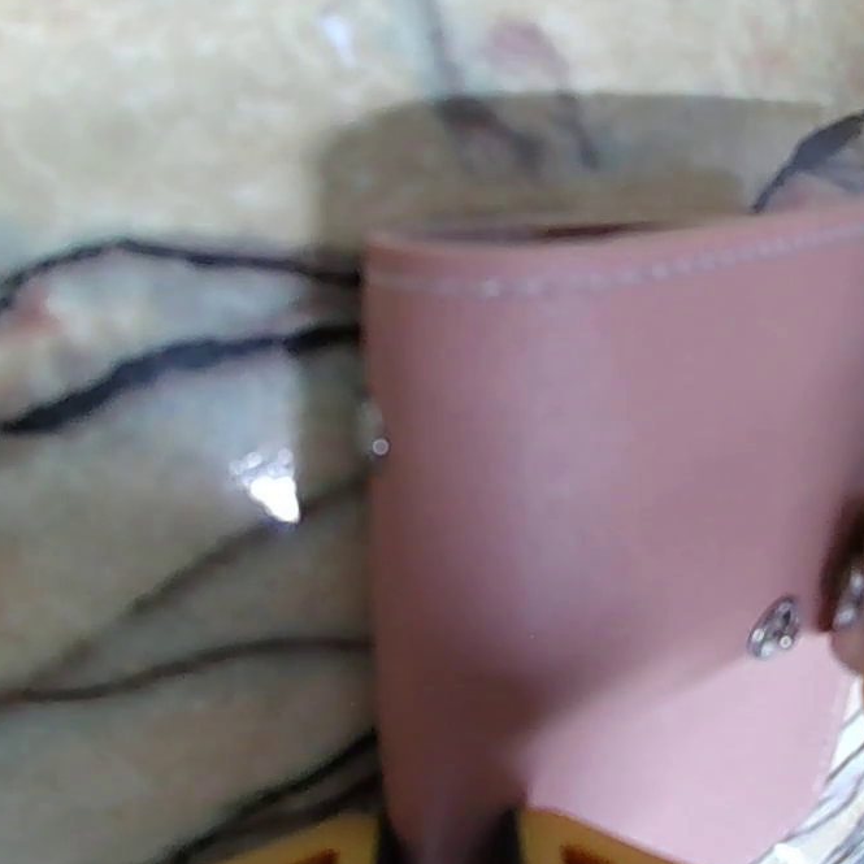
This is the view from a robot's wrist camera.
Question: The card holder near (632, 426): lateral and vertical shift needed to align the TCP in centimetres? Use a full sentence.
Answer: Aiming the tool tip at the card holder without moving forward requires 2.1 cm to the right and 4.9 cm up.

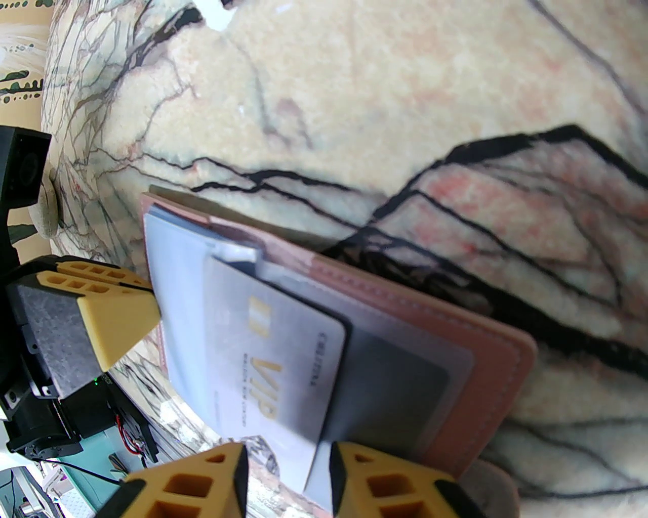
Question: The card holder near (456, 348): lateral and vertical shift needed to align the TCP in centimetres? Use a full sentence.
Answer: Aiming the tool tip at the card holder near (456, 348) without moving forward requires 3.2 cm to the right and 3.9 cm up.

